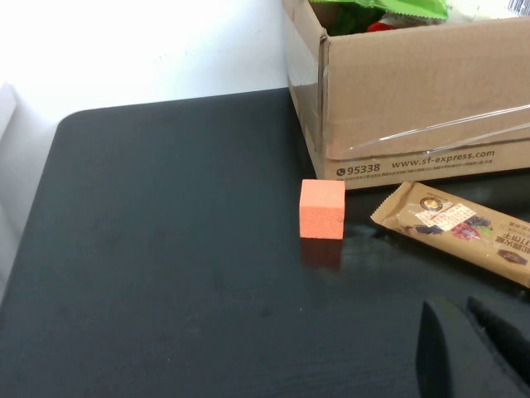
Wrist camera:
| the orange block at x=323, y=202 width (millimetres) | 34 |
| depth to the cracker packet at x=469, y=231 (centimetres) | 38.7 |
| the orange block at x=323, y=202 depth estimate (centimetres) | 39.3 |
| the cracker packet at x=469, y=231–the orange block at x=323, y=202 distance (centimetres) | 11.4 |
